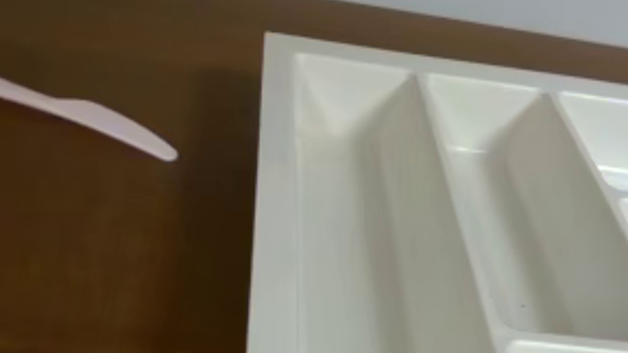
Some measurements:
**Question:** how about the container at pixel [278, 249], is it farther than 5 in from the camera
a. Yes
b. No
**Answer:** a

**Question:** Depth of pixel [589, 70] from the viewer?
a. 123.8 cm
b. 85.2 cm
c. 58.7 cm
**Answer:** c

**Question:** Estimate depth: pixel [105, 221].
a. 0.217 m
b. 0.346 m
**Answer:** b

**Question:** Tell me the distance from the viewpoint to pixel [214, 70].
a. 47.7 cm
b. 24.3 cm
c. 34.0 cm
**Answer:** a

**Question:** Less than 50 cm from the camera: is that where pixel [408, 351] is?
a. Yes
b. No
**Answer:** a

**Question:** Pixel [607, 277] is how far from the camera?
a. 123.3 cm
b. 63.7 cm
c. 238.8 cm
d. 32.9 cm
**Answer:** d

